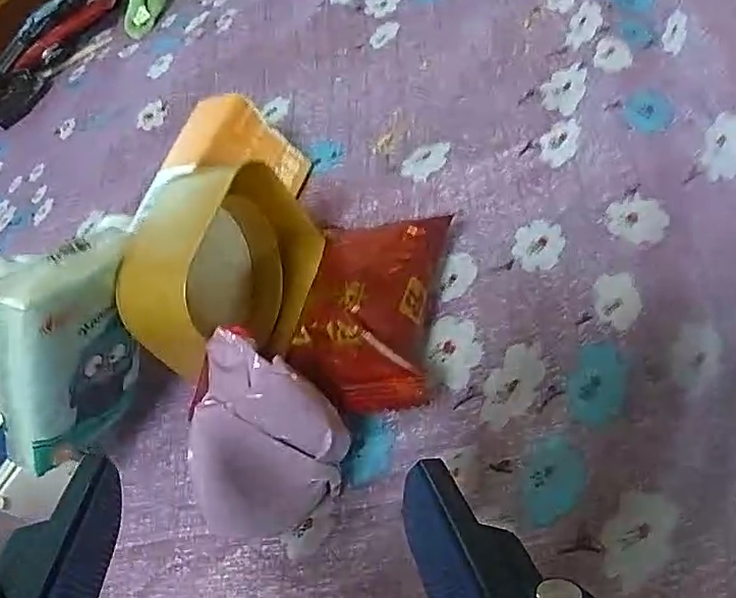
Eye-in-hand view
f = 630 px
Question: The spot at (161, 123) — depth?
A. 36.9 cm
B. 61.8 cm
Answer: A. 36.9 cm

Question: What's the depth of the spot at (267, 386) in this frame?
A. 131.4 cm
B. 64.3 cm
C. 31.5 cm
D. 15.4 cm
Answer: D. 15.4 cm

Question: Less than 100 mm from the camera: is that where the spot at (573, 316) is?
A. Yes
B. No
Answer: B. No

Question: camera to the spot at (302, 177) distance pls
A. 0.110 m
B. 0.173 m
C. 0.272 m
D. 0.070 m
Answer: C. 0.272 m

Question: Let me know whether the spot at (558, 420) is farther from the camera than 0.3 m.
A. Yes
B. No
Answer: B. No

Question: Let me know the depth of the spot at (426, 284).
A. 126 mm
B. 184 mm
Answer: B. 184 mm

